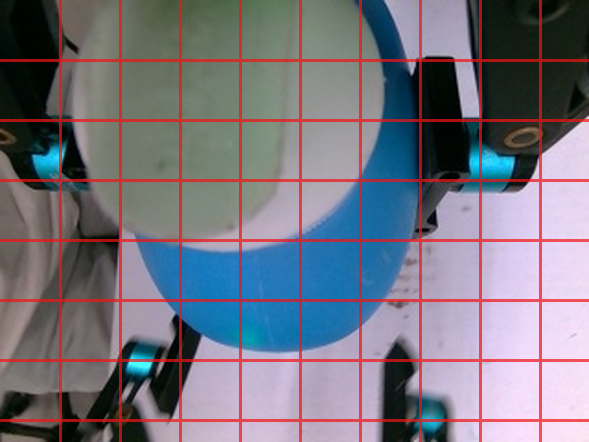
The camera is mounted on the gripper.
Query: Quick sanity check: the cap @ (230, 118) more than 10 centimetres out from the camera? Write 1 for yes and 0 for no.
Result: 0
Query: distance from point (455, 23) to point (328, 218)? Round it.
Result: 32 centimetres
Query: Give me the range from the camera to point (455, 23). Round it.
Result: 32 centimetres
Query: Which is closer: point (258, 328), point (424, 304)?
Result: point (258, 328)
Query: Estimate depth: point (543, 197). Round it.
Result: 31 centimetres
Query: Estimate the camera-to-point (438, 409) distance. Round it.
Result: 16 centimetres
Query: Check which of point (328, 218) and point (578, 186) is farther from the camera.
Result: point (578, 186)
